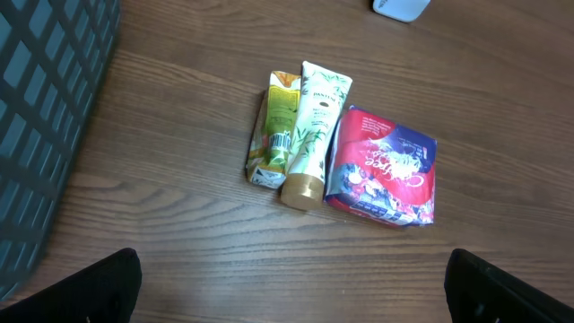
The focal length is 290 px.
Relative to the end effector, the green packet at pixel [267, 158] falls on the left.
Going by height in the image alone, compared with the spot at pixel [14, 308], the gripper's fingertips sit higher.
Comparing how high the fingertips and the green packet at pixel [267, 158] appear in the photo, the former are lower.
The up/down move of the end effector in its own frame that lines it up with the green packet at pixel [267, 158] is 6 centimeters down.
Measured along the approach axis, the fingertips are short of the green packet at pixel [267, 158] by 21 centimeters.
